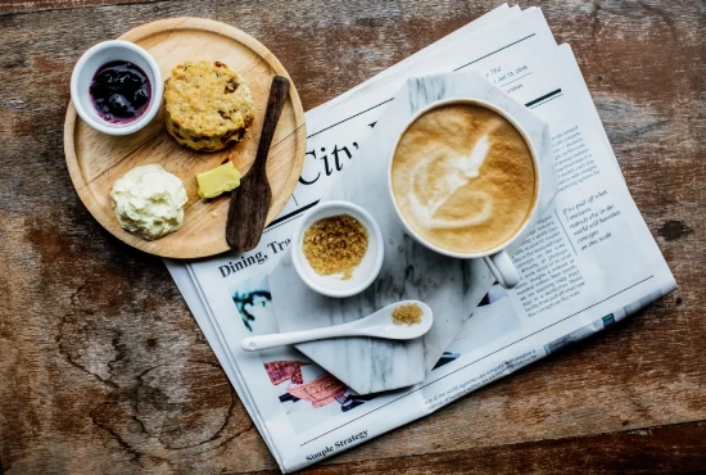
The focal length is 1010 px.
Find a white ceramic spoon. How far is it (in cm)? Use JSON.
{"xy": [351, 329], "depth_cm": 68.2}
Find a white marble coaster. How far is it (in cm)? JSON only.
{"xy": [399, 254], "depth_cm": 69.2}
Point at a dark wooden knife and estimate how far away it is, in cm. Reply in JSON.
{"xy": [256, 180], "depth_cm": 67.2}
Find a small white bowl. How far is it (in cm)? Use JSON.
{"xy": [360, 271], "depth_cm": 67.4}
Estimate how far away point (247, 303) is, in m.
0.69
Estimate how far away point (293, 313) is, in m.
0.69
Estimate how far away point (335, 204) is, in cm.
66.6
